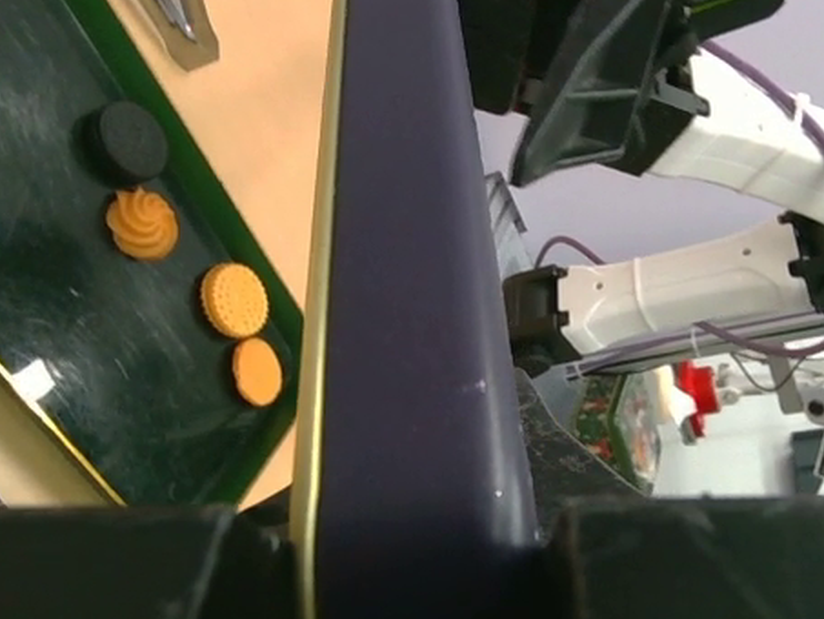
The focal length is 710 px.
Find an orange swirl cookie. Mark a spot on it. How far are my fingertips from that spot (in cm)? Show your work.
Where the fingertips would meet: pixel (477, 374), depth: about 14.9 cm
Orange swirl cookie: pixel (142, 221), depth: about 39.2 cm
Ahead = object depth - fingertip depth = 39.2 - 14.9 = 24.3 cm
Right of the fingertips: about -19.5 cm
Down from the fingertips: about -5.8 cm
Distance = sqrt(ahead^2 + right^2 + down^2) = sqrt(24.3^2 + (-19.5)^2 + (-5.8)^2) = 31.7 cm
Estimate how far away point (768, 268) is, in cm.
53.1
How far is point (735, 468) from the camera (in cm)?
334.0
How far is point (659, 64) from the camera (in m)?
0.35
